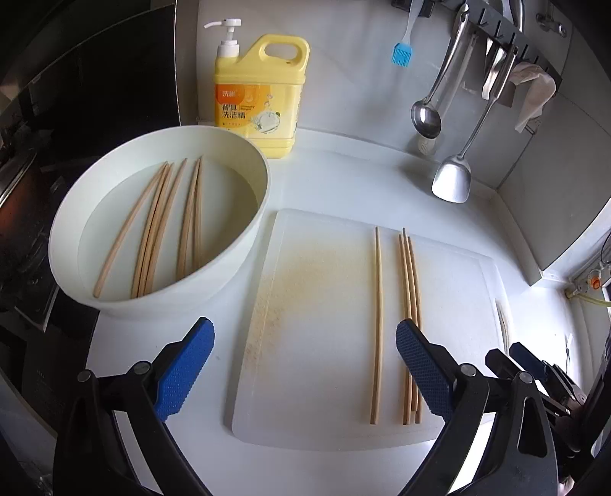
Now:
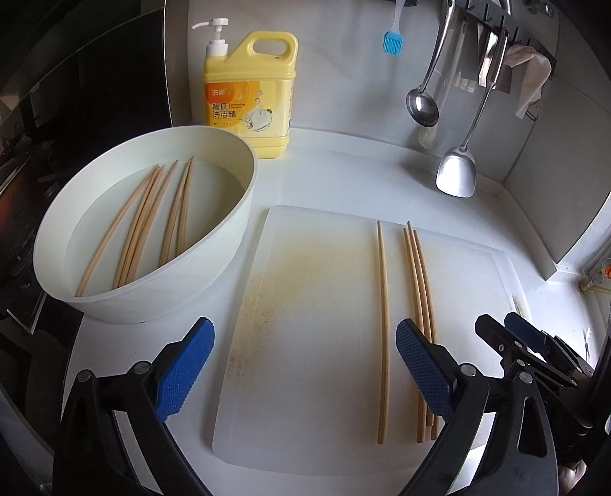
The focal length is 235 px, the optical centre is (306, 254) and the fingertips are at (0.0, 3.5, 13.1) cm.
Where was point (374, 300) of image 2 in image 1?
[370, 302]
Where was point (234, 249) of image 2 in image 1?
[247, 252]
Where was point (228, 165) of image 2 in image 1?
[238, 167]
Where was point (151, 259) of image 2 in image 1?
[168, 260]
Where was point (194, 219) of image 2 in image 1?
[208, 221]
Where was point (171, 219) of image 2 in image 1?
[186, 220]
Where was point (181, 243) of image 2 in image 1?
[197, 245]
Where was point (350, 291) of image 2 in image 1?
[350, 293]
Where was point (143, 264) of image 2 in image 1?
[161, 265]
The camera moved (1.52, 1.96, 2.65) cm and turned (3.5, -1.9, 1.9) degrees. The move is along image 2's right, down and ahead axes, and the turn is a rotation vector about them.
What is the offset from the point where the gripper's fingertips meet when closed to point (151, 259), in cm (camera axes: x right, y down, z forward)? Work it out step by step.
In image 1: (168, 260)
Lens distortion: too large to triangulate
Depth by eye ≈ 19.5 cm
Right of the camera ≈ -15.2 cm
Down from the camera ≈ 0.5 cm
From the fingertips = (right, down, depth) − fingertips = (-15.2, 0.5, 19.5) − (0.0, 3.5, 13.1) = (-15.2, -3.0, 6.4) cm
Between the fingers? no
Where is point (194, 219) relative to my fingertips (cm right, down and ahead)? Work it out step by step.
In image 1: (208, 221)
Lens distortion: too large to triangulate
Depth by eye ≈ 23.4 cm
Right of the camera ≈ -12.2 cm
Down from the camera ≈ -3.9 cm
From the fingertips = (right, down, depth) − fingertips = (-12.2, -3.9, 23.4) − (0.0, 3.5, 13.1) = (-12.2, -7.4, 10.3) cm
Between the fingers? no
